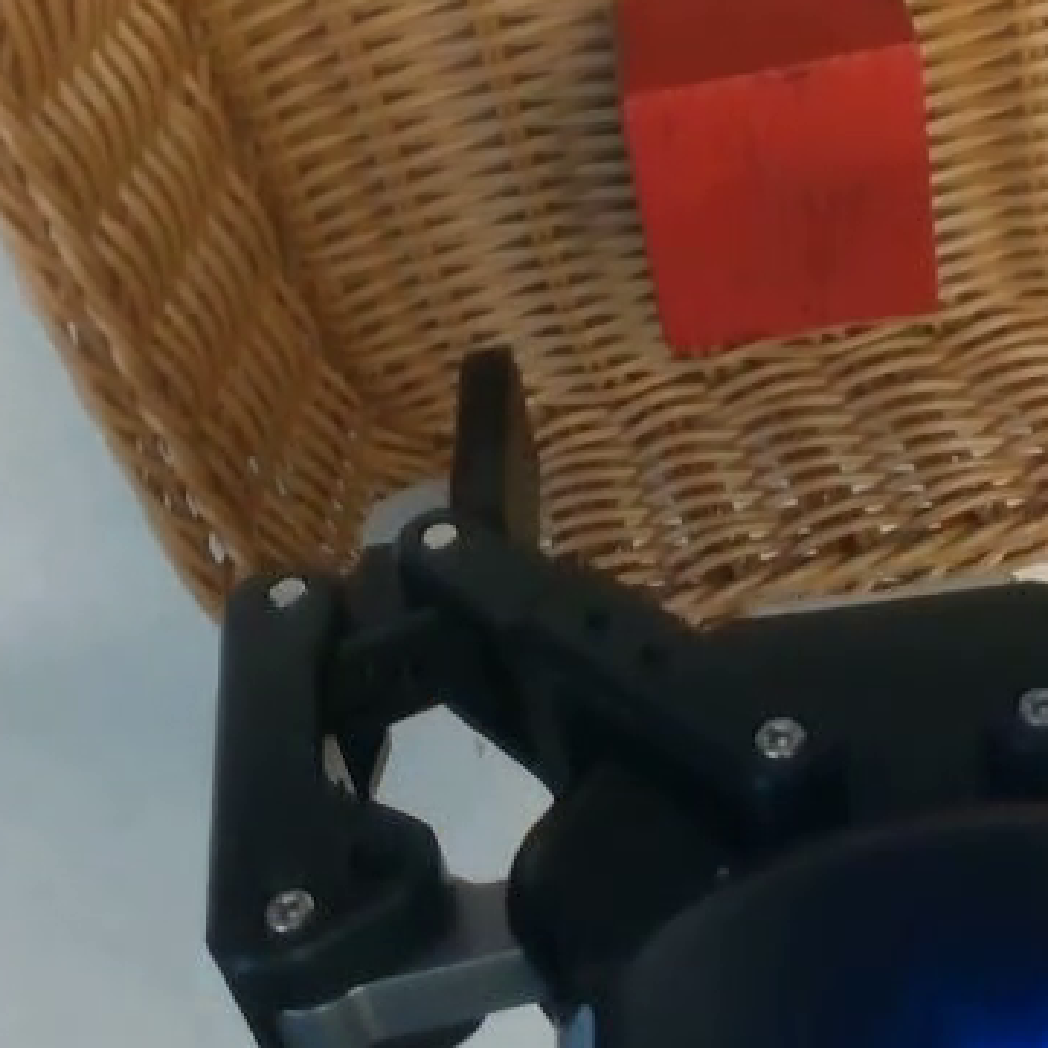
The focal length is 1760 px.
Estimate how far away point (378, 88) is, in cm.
34.0
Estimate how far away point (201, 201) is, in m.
0.34
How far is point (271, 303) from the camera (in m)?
0.36
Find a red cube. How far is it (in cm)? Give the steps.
Pixel: (770, 71)
Edges: (635, 171), (923, 120)
Size in pixels = √((923 − 635)² + (171 − 120)²) = 292 px
Real size ≈ 4.8 cm
Distance from the camera = focal length × real size / size in pixels = 1760 × 4.8 / 292 = 28.9 cm
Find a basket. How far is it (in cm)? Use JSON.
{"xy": [280, 105], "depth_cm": 34.2}
